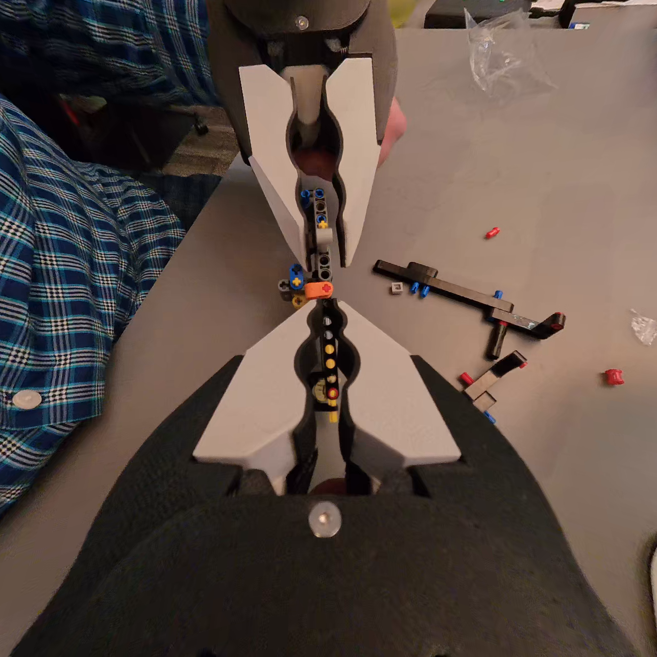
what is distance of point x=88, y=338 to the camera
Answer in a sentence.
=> I'd say 169 mm.
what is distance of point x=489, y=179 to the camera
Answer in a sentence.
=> I'd say 253 mm.
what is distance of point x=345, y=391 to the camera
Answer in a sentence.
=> I'd say 80 mm.
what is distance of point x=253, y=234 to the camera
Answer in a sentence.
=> I'd say 254 mm.
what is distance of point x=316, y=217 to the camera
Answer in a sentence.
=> I'd say 153 mm.
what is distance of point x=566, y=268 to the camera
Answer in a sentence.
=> I'd say 208 mm.
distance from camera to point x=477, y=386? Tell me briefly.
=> About 172 mm.
